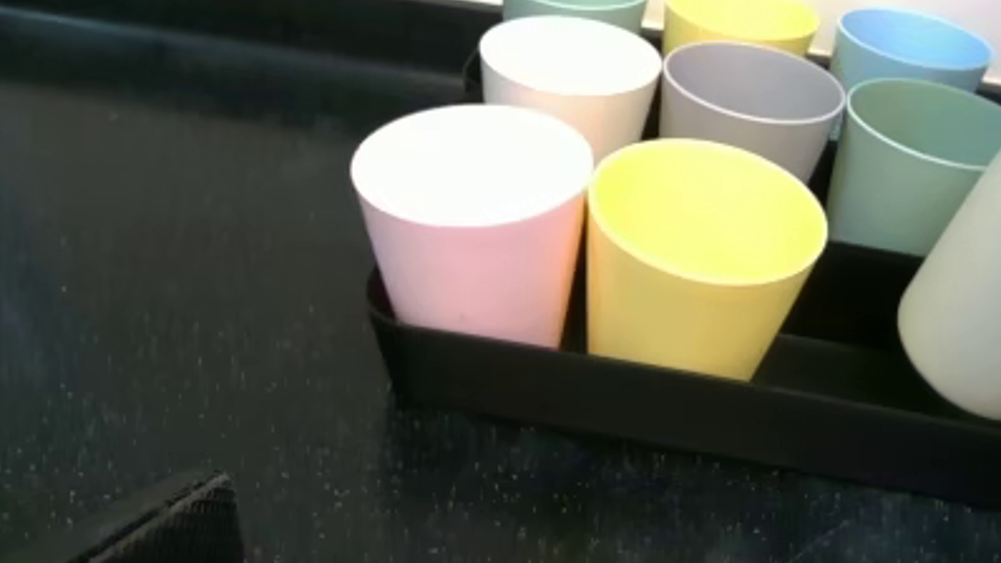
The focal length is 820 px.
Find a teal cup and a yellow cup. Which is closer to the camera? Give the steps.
Teal cup: pixel (929, 131), depth: about 35.4 cm
Yellow cup: pixel (705, 235), depth: about 30.0 cm
Compare the depths: 30.0 < 35.4
Closer to the camera: yellow cup
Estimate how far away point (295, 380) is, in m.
0.30
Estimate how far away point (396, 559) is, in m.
0.24
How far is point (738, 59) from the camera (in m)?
0.36
